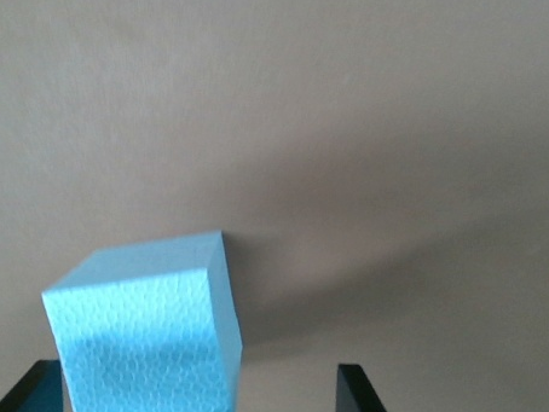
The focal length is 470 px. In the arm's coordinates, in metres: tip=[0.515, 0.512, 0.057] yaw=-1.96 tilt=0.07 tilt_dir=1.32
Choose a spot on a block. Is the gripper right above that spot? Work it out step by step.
Block: at (146, 350)
Where the gripper would land: (203, 372)
Gap right in the image ≈ -0.018 m
Gap up in the image ≈ 0.011 m
Image right, in the arm's axes = (cos(yaw), sin(yaw)) = (cos(-1.96), sin(-1.96)) = (-0.379, -0.925)
Image up, in the arm's axes = (-sin(yaw), cos(yaw)) = (0.925, -0.379)
Move = gap right * image right + gap up * image up = -0.018 * (-0.379, -0.925) + 0.011 * (0.925, -0.379) = (0.017, 0.012) m
Goal = tip + move = (0.515, 0.512) + (0.017, 0.012) = (0.532, 0.524) m
Length of the move = sqrt(0.017^2 + 0.012^2) = 0.021 m
Lined up (within 0.02 m)? 0.021 >= 0.02, so no
